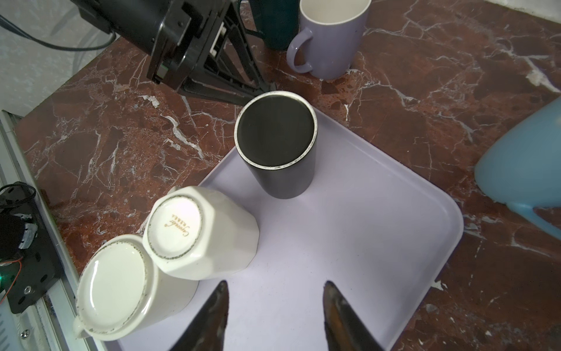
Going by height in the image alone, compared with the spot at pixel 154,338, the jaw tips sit higher.
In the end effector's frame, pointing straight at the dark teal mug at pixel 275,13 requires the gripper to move up.
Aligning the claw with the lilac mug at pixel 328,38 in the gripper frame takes 6.6cm right and 12.3cm up.
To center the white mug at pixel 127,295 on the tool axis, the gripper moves 12.9cm left and 7.5cm down.
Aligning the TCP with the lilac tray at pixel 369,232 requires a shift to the right.
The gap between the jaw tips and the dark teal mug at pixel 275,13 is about 33.3cm.
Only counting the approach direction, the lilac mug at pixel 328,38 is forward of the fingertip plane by 23.2cm.
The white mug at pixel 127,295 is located 15.6cm from the end effector's fingertips.
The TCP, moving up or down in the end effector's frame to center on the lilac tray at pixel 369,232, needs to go 6.9cm down.
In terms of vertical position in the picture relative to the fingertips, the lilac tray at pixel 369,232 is further up.
